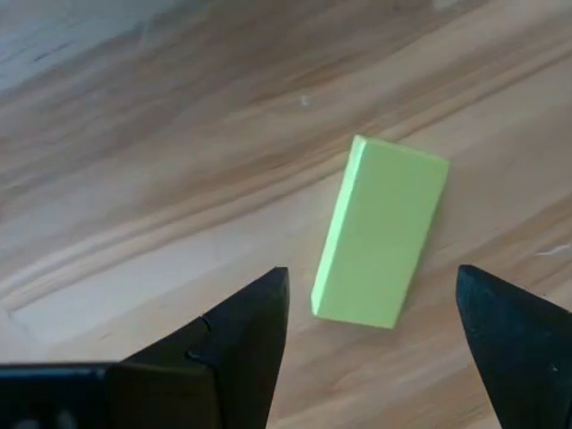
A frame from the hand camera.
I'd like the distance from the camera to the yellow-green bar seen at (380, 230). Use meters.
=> 0.135m
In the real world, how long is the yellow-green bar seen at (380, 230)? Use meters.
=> 0.067m
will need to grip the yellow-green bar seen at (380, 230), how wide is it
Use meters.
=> 0.035m
